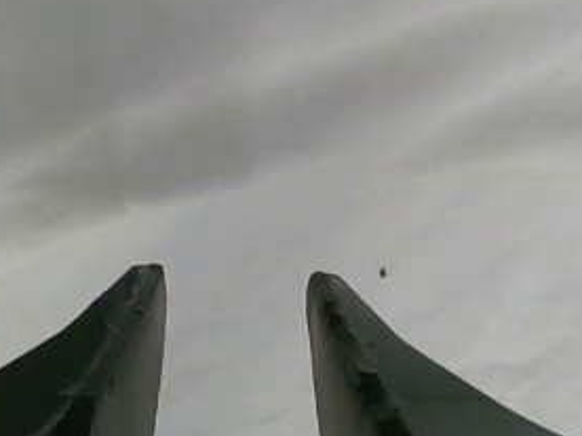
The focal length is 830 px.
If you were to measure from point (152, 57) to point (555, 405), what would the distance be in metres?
0.23

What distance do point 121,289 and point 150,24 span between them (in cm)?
5.5

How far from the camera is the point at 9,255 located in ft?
0.60

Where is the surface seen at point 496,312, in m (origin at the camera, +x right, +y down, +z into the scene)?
(0.066, 0.030, 0.270)

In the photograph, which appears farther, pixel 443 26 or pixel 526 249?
pixel 526 249

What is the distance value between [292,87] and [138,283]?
0.210ft

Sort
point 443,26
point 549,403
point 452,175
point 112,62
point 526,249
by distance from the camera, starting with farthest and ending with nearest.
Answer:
1. point 549,403
2. point 526,249
3. point 452,175
4. point 443,26
5. point 112,62

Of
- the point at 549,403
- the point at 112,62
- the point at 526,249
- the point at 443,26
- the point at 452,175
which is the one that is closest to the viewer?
the point at 112,62

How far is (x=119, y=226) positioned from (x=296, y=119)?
48 millimetres

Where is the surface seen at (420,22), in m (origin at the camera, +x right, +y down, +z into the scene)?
(0.028, -0.043, 0.178)

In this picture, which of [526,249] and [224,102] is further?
[526,249]

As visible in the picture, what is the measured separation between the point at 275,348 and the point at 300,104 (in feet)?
0.28

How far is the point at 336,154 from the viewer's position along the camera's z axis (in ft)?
0.66

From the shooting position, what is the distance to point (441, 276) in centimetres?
24.8

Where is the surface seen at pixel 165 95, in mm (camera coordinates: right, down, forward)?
(-26, -25, 168)

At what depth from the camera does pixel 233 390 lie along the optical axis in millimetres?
244

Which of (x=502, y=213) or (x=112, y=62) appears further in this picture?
(x=502, y=213)

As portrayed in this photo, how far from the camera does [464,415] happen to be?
0.277 ft

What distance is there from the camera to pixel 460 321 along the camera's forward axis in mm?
265

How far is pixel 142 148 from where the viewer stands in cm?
17.7

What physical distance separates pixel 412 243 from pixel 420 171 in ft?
0.08

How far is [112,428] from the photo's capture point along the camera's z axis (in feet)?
0.33

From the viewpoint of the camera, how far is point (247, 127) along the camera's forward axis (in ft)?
0.60
